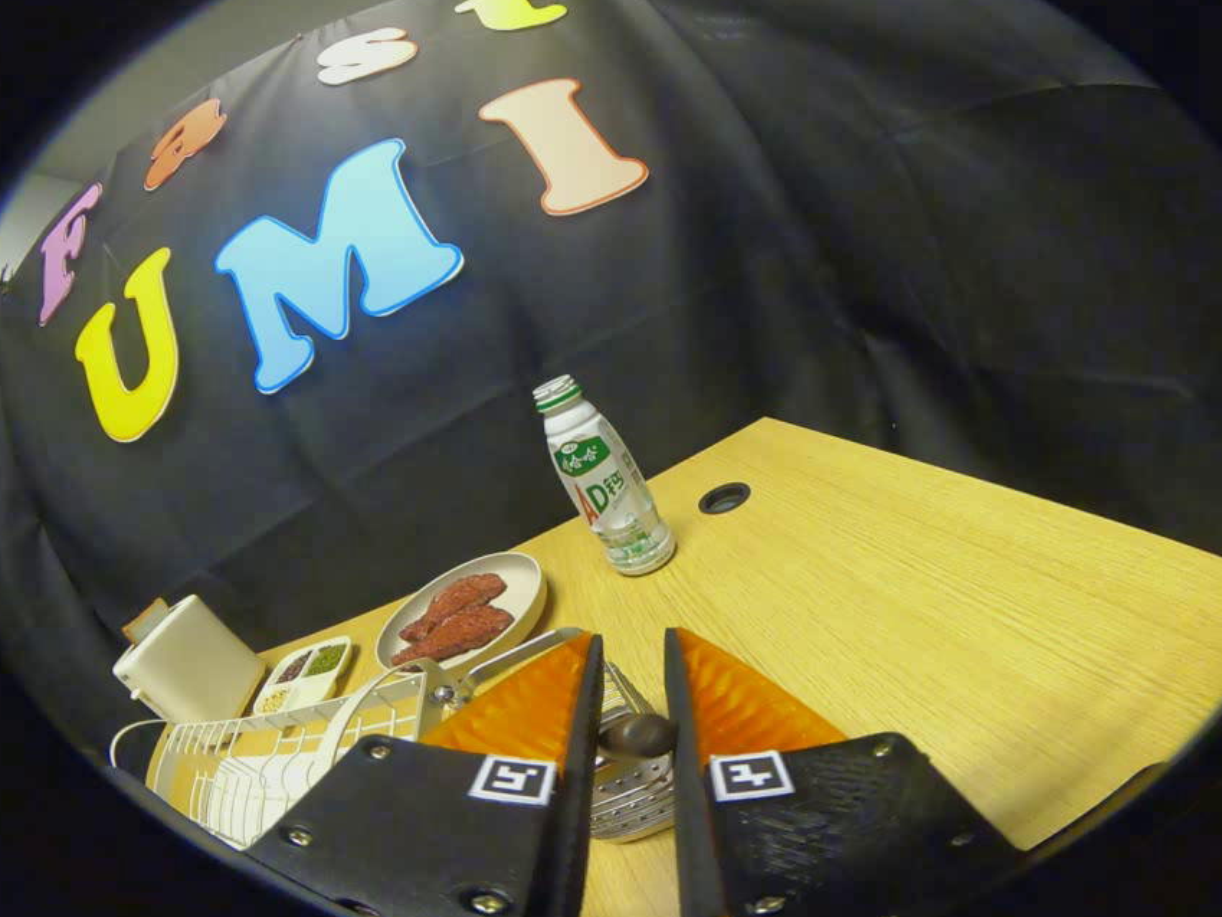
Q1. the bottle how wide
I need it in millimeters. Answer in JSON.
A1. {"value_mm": 57}

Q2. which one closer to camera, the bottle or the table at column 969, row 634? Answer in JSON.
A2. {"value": "table"}

